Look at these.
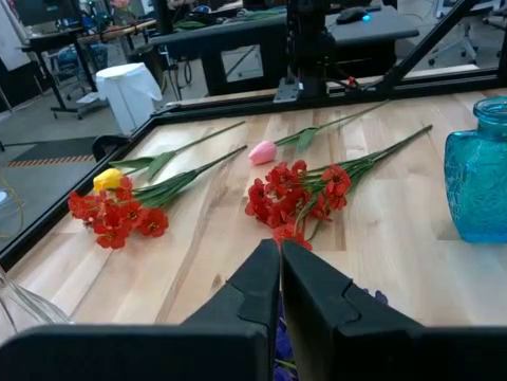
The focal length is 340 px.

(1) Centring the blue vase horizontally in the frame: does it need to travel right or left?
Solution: left
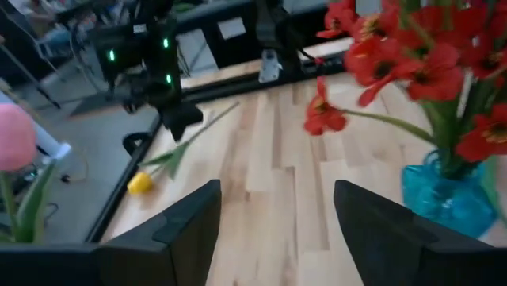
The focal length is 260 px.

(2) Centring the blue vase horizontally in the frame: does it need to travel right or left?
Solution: left
